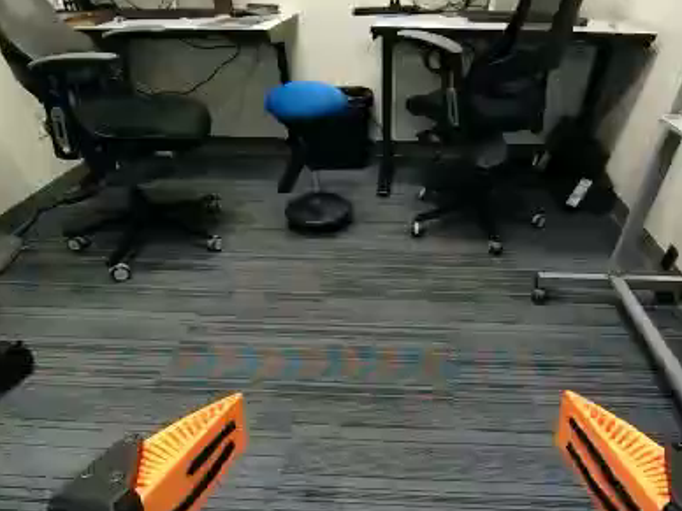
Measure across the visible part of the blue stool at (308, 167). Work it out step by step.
Actual size ≈ 62.3 cm
Endpoints: (306, 81), (311, 232)
Apparent size = √((311 − 306)² + (232 − 81)²) = 151 px
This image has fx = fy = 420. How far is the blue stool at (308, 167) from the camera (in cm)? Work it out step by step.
Depth = focal length × actual size ÷ apparent size = 420 × 62.3 ÷ 151 = 173.3 cm
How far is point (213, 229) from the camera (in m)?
2.023
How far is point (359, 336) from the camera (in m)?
1.471
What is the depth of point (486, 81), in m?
1.542
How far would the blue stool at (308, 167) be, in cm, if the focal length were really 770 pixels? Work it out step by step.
Depth = focal length × actual size ÷ apparent size = 770 × 62.3 ÷ 151 = 317.7 cm
